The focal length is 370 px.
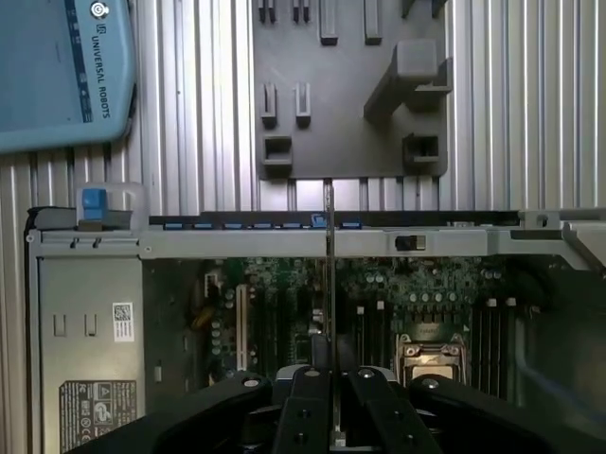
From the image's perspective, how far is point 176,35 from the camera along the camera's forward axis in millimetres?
399

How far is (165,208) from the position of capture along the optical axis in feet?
1.318

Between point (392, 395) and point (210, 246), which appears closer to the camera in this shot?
point (392, 395)

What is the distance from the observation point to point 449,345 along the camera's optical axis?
0.390m

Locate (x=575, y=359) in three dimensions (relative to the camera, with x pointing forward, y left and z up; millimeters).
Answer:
(310, -229, -108)

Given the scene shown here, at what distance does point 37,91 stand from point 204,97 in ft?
0.535

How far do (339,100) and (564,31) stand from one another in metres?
0.266

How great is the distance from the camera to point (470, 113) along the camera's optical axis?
0.409m

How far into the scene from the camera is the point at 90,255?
237 millimetres

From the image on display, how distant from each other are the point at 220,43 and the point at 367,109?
176 mm

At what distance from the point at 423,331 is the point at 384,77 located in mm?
255

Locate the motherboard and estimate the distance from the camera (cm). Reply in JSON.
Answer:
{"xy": [284, 303], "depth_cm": 38.9}

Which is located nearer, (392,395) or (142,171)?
(392,395)

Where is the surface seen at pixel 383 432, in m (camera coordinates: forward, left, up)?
(0.076, -0.017, -0.042)

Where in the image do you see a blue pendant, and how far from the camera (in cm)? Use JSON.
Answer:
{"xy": [57, 65], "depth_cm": 36.7}

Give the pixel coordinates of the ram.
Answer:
(329, 283)

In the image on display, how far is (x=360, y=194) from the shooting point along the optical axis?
0.409 metres

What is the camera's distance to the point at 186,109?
401mm

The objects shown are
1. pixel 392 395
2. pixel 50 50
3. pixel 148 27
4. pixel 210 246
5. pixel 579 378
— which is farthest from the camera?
pixel 148 27

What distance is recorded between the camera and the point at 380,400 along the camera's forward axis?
92 millimetres
